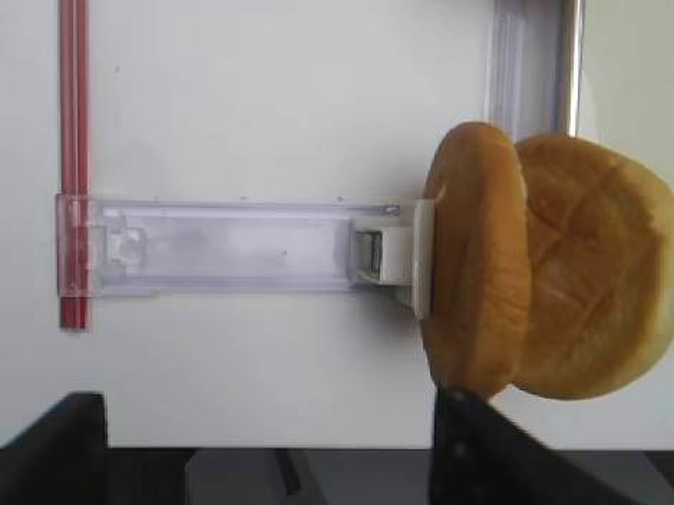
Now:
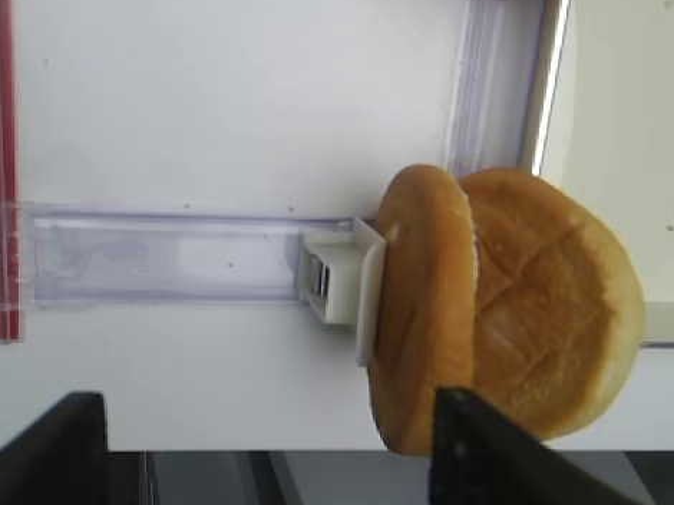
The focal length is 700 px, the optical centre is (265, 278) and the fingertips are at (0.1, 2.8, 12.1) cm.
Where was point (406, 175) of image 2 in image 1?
[450, 135]
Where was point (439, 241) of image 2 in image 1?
[486, 168]
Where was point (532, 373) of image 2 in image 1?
[590, 319]
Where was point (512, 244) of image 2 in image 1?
[556, 197]
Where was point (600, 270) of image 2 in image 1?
[644, 200]
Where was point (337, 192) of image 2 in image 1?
[383, 185]
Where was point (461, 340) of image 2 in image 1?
[515, 250]
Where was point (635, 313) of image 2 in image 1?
out of view
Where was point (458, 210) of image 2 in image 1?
[502, 143]
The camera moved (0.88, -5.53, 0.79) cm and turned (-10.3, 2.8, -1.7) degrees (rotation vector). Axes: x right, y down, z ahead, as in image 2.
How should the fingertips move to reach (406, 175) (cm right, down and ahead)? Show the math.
In image 1: (450, 135)
Lens distortion: small
Without the rotation = (450, 135) rotated by (10.3, -2.8, 1.7) degrees = (429, 5)
Disparity in y = 5 - 175 = -170 px
Pixels from centre = 5 - 278 = -273 px
Depth = (focal length * move down - pixels from centre * move ahead) / disparity = (700 * (-5.53) - (-273) * 0.79) / (-170) = (-3871 - (-215.67)) / (-170) = -3655.33 / (-170) = 21.5 cm
Right of the camera = (x - centre x) * depth / focal length = (406 - 265) * 21.5 / 700 = 4.3 cm
Down from the camera = (y - centre y) * depth / focal length = (175 - 278) * 21.5 / 700 = -3.2 cm
Offset = (right, down, depth) - fingertips = (4.3, -3.2, 21.5) - (0.1, 2.8, 12.1) = (4.2, -6.0, 9.4) cm
If I closed now, would that point be between the fingertips? no
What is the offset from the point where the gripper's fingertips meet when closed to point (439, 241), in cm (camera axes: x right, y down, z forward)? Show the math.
In image 1: (486, 168)
Lens distortion: small
Without the rotation = (486, 168) rotated by (10.3, -2.8, 1.7) degrees = (463, 43)
Disparity in y = 43 - 241 = -198 px
Pixels from centre = 43 - 278 = -235 px
Depth = (focal length * move down - pixels from centre * move ahead) / disparity = (700 * (-5.53) - (-235) * 0.79) / (-198) = (-3871 - (-185.65)) / (-198) = -3685.35 / (-198) = 18.6 cm
Right of the camera = (x - centre x) * depth / focal length = (439 - 265) * 18.6 / 700 = 4.6 cm
Down from the camera = (y - centre y) * depth / focal length = (241 - 278) * 18.6 / 700 = -1.0 cm
Offset = (right, down, depth) - fingertips = (4.6, -1.0, 18.6) - (0.1, 2.8, 12.1) = (4.5, -3.8, 6.5) cm
If I closed now, would that point be between the fingertips? no
